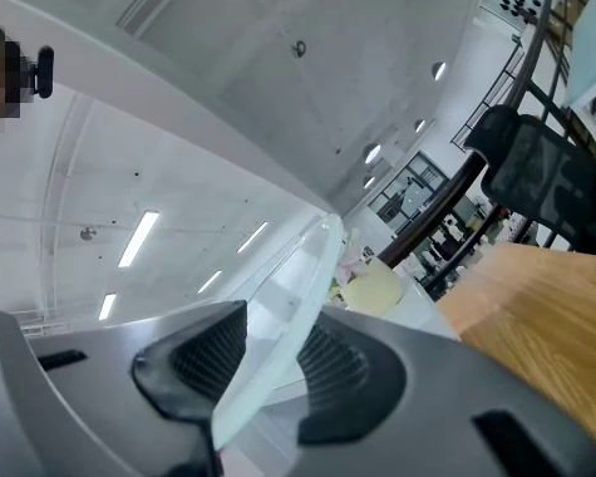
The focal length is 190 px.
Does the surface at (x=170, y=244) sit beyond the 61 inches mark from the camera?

Yes

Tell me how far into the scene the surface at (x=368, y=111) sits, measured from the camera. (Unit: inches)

120.3 inches

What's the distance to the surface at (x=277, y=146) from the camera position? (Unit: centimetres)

251.4 centimetres

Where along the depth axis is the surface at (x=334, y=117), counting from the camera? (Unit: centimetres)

271.8 centimetres

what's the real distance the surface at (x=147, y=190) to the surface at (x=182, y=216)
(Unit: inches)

32.8 inches

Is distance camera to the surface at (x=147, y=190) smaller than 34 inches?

No

